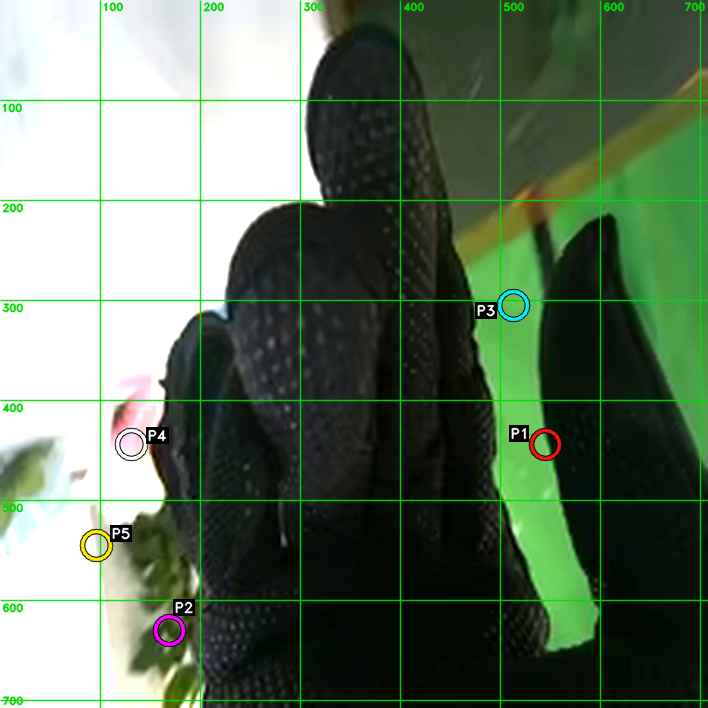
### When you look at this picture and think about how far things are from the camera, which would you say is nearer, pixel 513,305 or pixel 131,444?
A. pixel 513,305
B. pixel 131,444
B

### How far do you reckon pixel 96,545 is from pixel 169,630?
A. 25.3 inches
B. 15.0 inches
A

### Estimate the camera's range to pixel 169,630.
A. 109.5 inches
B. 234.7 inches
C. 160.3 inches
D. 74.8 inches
A

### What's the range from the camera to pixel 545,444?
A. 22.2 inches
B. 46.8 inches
B

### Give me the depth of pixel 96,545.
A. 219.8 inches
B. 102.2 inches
B

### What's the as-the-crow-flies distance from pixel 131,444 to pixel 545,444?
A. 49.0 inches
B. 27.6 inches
A

